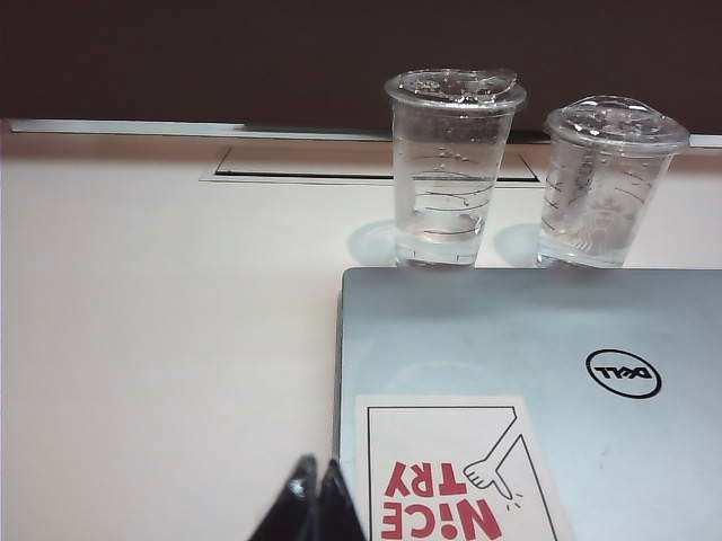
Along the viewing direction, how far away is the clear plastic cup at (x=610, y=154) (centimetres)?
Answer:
The depth is 34.0 cm.
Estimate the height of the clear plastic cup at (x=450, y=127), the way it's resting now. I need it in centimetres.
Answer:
It's 15.3 cm tall.
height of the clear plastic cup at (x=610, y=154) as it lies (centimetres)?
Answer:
Its top is 13.2 cm up.
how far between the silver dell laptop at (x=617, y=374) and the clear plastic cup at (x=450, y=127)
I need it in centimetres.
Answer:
Straight line: 17.9 cm.
